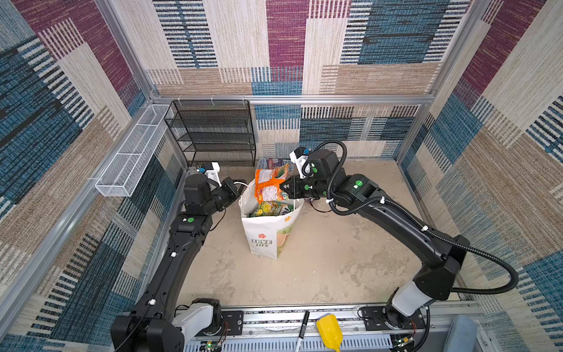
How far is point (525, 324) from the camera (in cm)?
63.3
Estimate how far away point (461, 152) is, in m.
0.839
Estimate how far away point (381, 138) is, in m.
1.188
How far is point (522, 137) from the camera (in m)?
0.622
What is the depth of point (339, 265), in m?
0.871
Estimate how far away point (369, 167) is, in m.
1.224
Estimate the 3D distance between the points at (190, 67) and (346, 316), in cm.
108.6
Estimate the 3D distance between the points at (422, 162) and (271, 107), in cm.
77.6
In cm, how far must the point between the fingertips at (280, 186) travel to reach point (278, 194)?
2.6
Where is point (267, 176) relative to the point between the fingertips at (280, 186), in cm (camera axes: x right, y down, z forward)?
-4.5, -3.2, 3.7
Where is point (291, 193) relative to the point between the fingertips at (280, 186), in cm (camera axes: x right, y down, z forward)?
3.2, 1.9, -9.7
